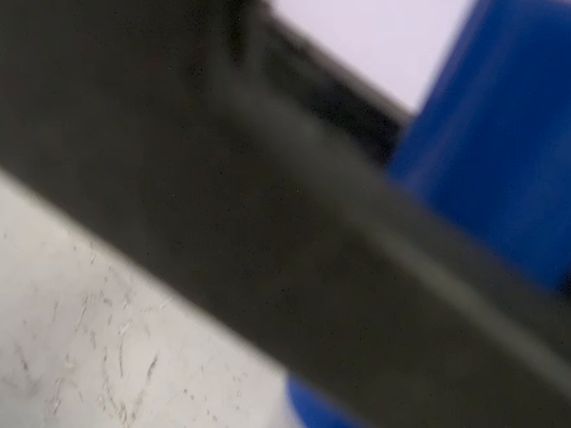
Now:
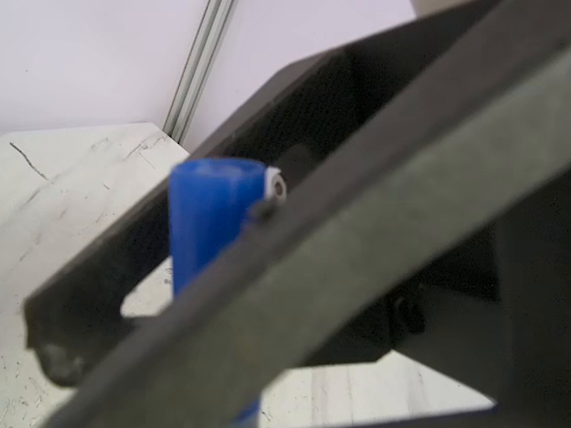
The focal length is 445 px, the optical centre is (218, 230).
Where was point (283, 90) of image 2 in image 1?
moved
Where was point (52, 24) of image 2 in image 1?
out of view
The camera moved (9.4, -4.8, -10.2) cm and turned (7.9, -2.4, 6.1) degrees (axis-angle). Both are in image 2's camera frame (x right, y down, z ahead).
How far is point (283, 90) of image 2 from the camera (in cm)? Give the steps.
Same point in image 1: it moved, so can't triangulate
Depth: about 8.9 cm
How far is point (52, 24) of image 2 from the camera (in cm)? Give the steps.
Same point in image 1: out of view, so can't triangulate
Depth: about 50.7 cm
